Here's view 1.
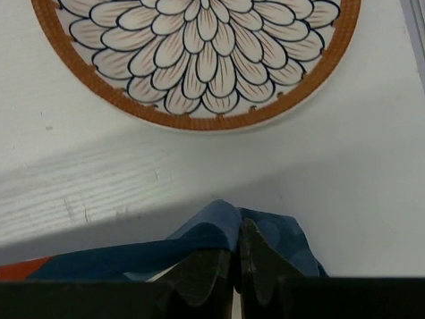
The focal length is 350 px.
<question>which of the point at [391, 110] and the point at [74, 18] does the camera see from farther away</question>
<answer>The point at [391, 110].</answer>
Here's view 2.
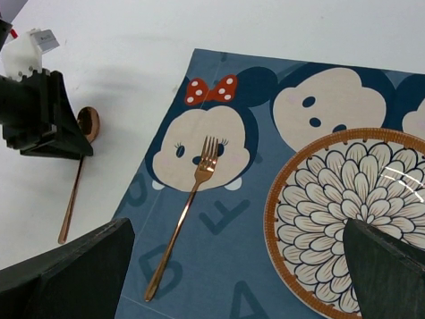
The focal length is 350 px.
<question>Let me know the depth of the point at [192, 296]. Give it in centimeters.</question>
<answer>38.1 cm.</answer>
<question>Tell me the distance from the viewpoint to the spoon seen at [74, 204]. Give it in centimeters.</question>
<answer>50.0 cm.</answer>
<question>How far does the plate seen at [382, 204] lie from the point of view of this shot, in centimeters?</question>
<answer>35.5 cm.</answer>
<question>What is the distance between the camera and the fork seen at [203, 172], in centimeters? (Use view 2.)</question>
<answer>45.3 cm.</answer>
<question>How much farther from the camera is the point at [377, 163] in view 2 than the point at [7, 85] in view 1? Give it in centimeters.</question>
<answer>13.2 cm.</answer>
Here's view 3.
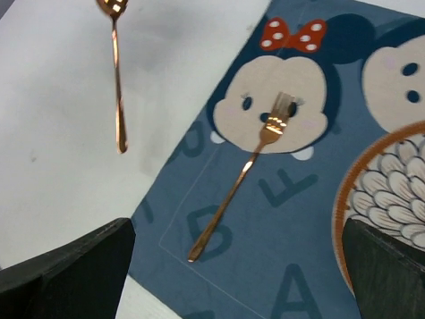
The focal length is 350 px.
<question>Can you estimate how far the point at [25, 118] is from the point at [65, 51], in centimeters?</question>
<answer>12.4 cm.</answer>
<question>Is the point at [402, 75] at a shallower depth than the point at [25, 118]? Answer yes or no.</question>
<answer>Yes.</answer>
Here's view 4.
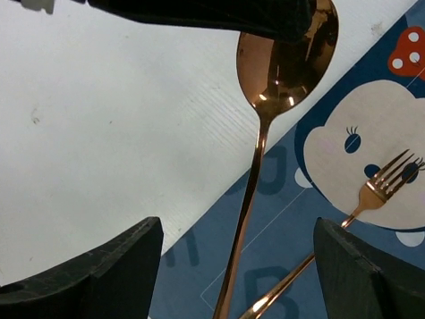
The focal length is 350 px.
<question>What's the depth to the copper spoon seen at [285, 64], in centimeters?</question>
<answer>15.0 cm.</answer>
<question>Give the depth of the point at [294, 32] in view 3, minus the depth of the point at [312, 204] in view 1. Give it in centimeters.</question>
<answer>18.5 cm.</answer>
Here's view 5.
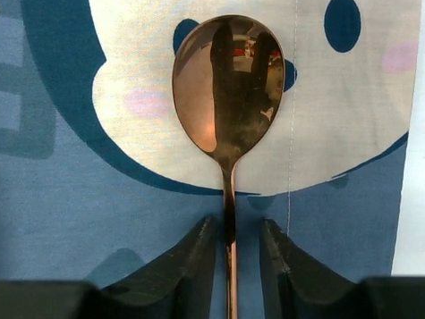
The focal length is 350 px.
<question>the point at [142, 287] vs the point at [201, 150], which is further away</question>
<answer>The point at [201, 150].</answer>
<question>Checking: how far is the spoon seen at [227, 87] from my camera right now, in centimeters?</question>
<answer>12.0 cm.</answer>
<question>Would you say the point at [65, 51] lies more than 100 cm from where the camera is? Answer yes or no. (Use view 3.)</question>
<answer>No.</answer>
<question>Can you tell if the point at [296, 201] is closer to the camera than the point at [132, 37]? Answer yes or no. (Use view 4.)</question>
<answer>Yes.</answer>
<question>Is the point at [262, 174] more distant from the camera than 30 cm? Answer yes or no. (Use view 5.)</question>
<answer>No.</answer>
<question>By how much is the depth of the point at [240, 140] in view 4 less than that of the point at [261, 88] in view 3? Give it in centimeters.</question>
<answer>9.0 cm.</answer>
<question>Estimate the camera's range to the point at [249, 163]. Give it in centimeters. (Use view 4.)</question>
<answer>32.7 cm.</answer>
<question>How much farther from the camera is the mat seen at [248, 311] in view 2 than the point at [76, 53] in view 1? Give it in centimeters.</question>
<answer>13.8 cm.</answer>
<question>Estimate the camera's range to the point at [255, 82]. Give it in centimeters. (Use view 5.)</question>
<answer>12.0 cm.</answer>
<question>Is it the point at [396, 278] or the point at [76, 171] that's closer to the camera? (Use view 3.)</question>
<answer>The point at [396, 278].</answer>
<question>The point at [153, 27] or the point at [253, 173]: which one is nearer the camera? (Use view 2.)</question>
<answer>The point at [253, 173].</answer>
